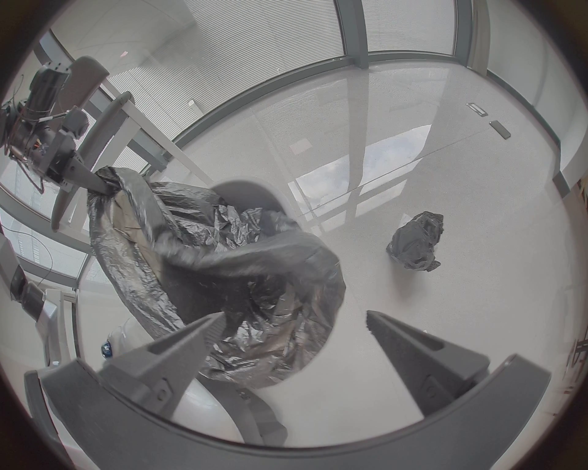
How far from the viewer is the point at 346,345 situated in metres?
0.292

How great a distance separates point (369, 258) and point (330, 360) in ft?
0.811

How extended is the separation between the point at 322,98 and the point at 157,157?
1035 mm

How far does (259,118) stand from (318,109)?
0.975 feet

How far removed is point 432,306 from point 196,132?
4.351 ft

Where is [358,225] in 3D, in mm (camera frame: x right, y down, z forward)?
(159, -26, 378)

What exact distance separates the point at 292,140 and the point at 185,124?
0.822m

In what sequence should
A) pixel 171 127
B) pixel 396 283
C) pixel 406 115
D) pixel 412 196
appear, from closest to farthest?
1. pixel 396 283
2. pixel 412 196
3. pixel 406 115
4. pixel 171 127

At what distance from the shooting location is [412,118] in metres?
0.442

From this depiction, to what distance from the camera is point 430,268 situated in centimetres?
23.2

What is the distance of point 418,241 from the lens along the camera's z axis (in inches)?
7.17

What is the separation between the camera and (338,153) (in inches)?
18.52

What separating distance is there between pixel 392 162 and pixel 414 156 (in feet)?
0.279

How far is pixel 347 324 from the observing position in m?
0.309

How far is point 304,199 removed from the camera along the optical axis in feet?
1.462

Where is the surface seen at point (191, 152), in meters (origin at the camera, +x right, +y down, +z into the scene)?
(-0.606, -0.486, 0.765)

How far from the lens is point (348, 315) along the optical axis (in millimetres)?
316

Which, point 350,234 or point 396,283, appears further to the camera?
point 350,234

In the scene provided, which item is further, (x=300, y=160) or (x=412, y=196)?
(x=300, y=160)

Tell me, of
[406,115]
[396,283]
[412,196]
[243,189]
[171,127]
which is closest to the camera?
[243,189]

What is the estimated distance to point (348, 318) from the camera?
312mm

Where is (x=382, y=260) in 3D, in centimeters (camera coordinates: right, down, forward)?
(20.2, 5.8, 33.3)

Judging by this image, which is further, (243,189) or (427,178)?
(427,178)
